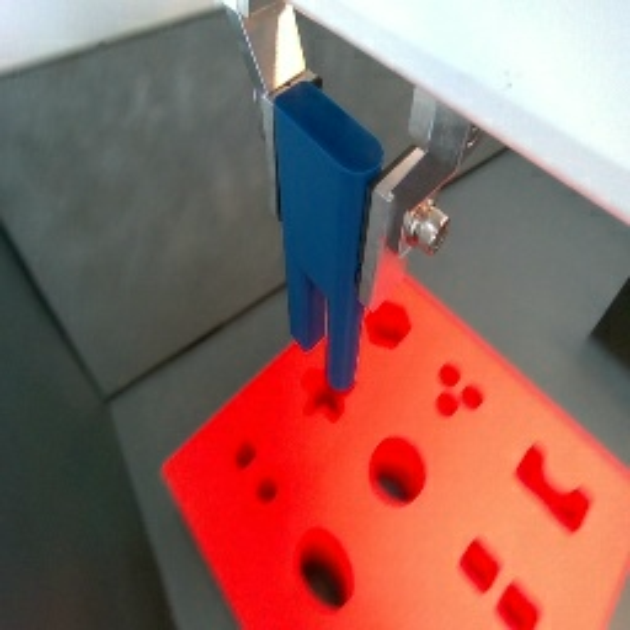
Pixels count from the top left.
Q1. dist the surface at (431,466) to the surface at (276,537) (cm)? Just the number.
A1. 10.8

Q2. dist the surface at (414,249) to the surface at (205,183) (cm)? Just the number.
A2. 23.3

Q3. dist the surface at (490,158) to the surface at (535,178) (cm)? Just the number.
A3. 5.9

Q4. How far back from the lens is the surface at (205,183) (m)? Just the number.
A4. 0.363

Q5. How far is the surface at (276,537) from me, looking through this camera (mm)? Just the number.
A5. 236

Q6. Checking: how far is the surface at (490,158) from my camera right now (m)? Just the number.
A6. 0.525

